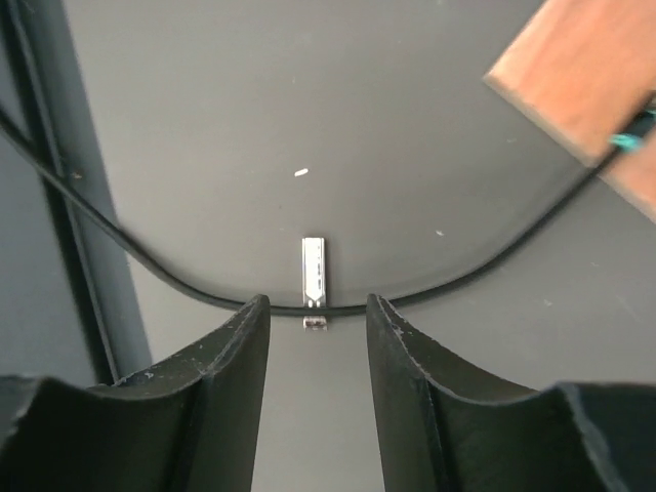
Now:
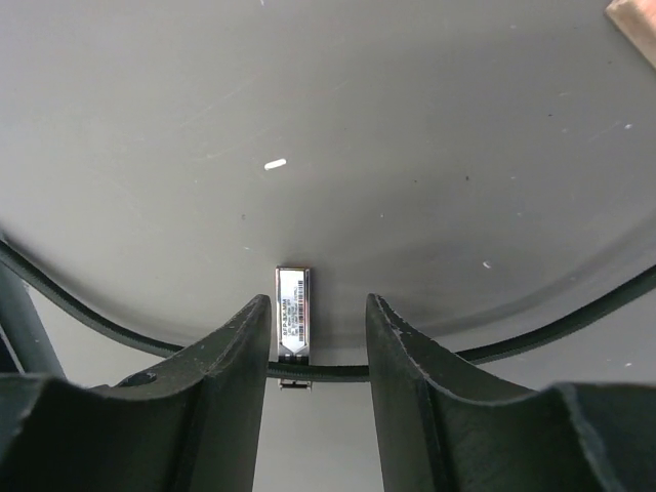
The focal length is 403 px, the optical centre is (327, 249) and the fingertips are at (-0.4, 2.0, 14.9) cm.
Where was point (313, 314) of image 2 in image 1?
[327, 271]
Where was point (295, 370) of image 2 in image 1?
[315, 313]
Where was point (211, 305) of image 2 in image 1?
[256, 271]
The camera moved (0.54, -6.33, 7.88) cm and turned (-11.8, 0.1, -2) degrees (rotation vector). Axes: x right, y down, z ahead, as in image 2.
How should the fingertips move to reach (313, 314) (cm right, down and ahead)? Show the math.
Same point in image 1: (327, 271)
Lens distortion: small
Corrected for the turn = (327, 271) rotated by (11.8, -0.1, 2) degrees = (327, 188)
Parallax in y = 188 - 314 = -126 px
Pixels from centre = 188 - 249 = -61 px
Depth = (focal length * move down - pixels from centre * move ahead) / parallax = (403 * (-6.33) - (-61) * 7.88) / (-126) = (-2550.99 - (-480.68)) / (-126) = -2070.31 / (-126) = 16.4 cm
Right of the camera = (x - centre x) * depth / focal length = (313 - 327) * 16.4 / 403 = -0.6 cm
Down from the camera = (y - centre y) * depth / focal length = (314 - 249) * 16.4 / 403 = 2.6 cm
Offset = (right, down, depth) - fingertips = (-0.6, 2.6, 16.4) - (-0.4, 2.0, 14.9) = (-0.2, 0.6, 1.5) cm
Would the fingertips close on that exact spot? maybe
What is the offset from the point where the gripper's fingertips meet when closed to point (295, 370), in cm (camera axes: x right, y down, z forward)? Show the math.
Same point in image 1: (315, 313)
Lens distortion: small
Corrected for the turn = (315, 313) rotated by (11.8, -0.1, 2) degrees = (314, 229)
Parallax in y = 229 - 370 = -141 px
Pixels from centre = 229 - 249 = -20 px
Depth = (focal length * move down - pixels from centre * move ahead) / parallax = (403 * (-6.33) - (-20) * 7.88) / (-141) = (-2550.99 - (-157.6)) / (-141) = -2393.39 / (-141) = 17.0 cm
Right of the camera = (x - centre x) * depth / focal length = (295 - 327) * 17.0 / 403 = -1.3 cm
Down from the camera = (y - centre y) * depth / focal length = (370 - 249) * 17.0 / 403 = 5.1 cm
Offset = (right, down, depth) - fingertips = (-1.3, 5.1, 17.0) - (-0.4, 2.0, 14.9) = (-0.9, 3.1, 2.1) cm
Would the fingertips close on that exact spot? no
